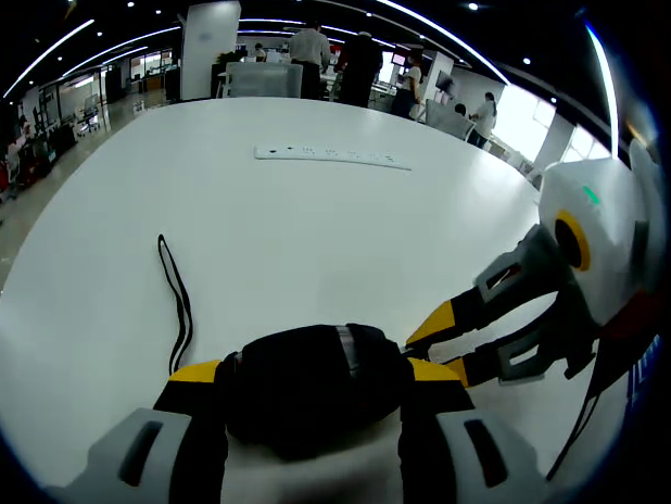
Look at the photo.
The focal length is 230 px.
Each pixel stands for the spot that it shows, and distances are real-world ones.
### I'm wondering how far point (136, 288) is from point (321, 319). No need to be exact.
17 centimetres

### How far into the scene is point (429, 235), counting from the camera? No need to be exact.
28 centimetres

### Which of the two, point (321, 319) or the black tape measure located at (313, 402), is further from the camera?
point (321, 319)

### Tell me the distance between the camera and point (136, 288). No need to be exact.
14 centimetres

